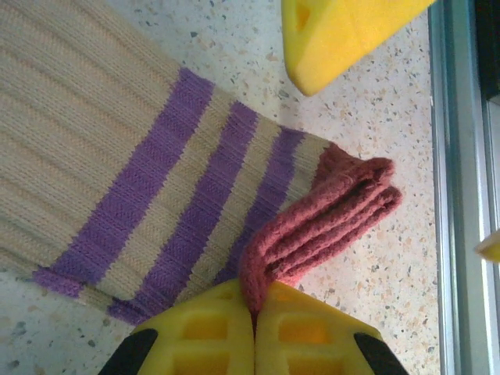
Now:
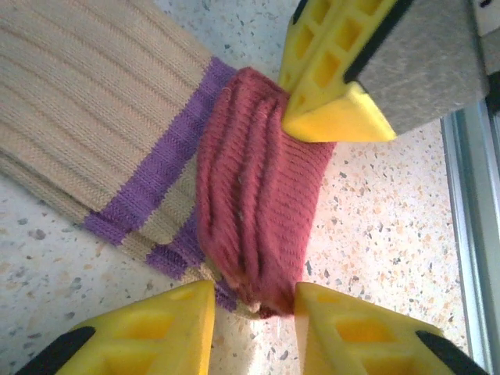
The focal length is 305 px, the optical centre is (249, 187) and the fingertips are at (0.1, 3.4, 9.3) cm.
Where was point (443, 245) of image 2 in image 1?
[423, 247]
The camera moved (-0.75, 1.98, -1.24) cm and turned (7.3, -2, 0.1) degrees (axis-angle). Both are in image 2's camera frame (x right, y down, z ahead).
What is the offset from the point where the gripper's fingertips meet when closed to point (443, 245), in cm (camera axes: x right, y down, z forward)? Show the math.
Match in image 1: (423, 247)
Lens distortion: small
Corrected for the turn = (423, 247) rotated by (-7.3, 2, -0.1) degrees = (444, 290)
Shift in y = 290 - 245 = 45 px
Pixels from centre = 290 - 187 = 103 px
Depth = (focal length * move down - pixels from centre * move ahead) / shift = (305 * 1.98 - 103 * (-1.24)) / 45 = (603.9 - (-127.72)) / 45 = 731.62 / 45 = 16.3 cm
Right of the camera ≈ 10.5 cm
Down from the camera ≈ 3.2 cm
Offset = (right, down, depth) - fingertips = (10.5, 3.2, 16.3) - (0.1, 3.4, 9.3) = (10.4, -0.2, 7.0) cm
Between the fingers? no
